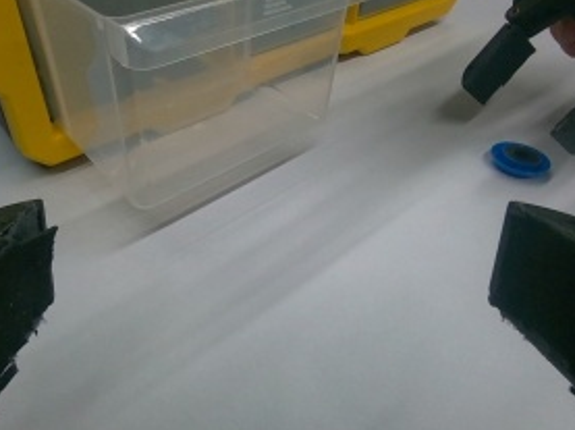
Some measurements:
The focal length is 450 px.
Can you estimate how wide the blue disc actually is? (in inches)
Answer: 1.2 inches
